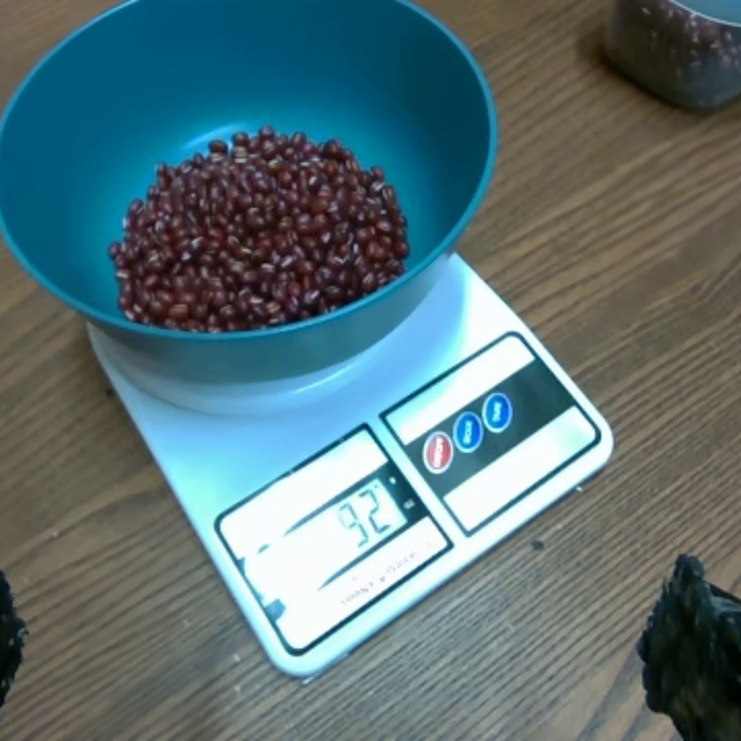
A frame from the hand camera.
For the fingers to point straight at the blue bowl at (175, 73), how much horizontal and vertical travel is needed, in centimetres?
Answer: To face the blue bowl head-on, the hand should translate 7.0 cm left and 6.2 cm up.
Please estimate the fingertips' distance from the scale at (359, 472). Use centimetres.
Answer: The distance separating the scale from the fingertips is 15.4 cm.
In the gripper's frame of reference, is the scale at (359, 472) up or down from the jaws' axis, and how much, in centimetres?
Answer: In the end effector's frame, the vertical correction needed to align with the scale at (359, 472) is 7.1 cm down.
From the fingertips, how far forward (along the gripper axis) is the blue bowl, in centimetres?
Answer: Projected onto the approach axis, the distance from the fingertips to the blue bowl comes to 23.2 cm.
